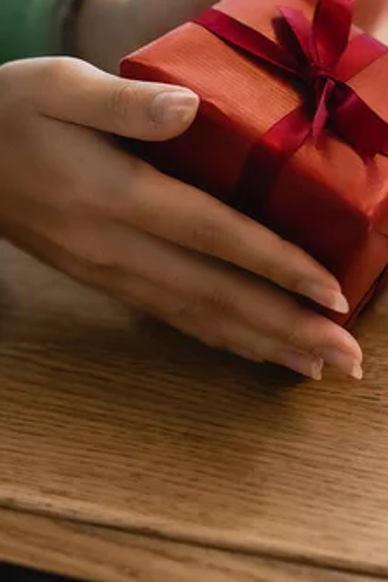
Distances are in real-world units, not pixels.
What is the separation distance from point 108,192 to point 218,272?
7 centimetres

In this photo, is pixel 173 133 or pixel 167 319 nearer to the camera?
pixel 173 133

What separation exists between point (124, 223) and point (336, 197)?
0.39 ft

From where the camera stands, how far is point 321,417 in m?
0.50

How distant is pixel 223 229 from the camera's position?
0.46 meters

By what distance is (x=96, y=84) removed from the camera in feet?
1.57

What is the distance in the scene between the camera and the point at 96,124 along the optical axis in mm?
475

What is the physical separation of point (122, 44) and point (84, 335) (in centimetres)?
21

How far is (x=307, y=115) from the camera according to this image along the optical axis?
17.9 inches

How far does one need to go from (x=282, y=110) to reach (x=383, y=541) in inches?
7.4

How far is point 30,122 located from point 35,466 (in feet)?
0.55

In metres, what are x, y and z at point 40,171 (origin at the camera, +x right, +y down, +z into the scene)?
(-0.08, -0.06, 0.52)

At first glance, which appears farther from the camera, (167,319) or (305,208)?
(167,319)

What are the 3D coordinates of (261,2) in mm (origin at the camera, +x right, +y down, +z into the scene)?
(34, -143, 507)

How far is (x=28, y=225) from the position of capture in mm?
546

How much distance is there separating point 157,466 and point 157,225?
11 centimetres

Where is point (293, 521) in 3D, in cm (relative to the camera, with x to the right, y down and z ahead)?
(4, 10, 45)

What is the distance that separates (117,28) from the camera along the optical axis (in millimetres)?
649

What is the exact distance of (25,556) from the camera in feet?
1.45

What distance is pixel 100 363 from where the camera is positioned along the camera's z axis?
53 cm
